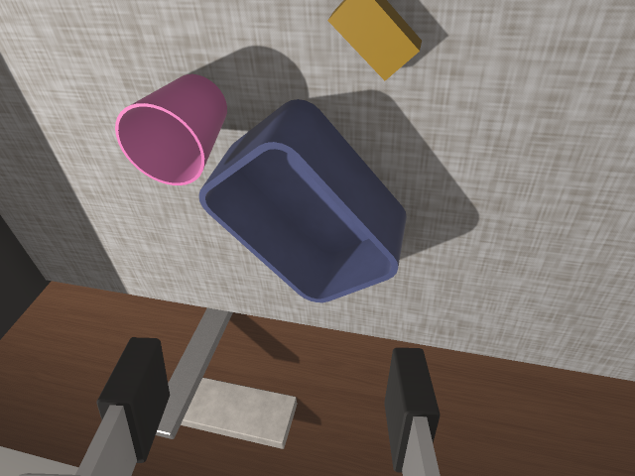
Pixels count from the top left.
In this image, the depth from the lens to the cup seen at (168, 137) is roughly 47.2 cm.
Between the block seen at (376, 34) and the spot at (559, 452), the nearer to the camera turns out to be the block seen at (376, 34).
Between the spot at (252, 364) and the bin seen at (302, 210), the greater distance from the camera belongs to the spot at (252, 364).
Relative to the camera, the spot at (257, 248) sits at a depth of 50.0 cm.
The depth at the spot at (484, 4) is 35.3 cm.
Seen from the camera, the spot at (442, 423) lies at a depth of 225.6 cm.
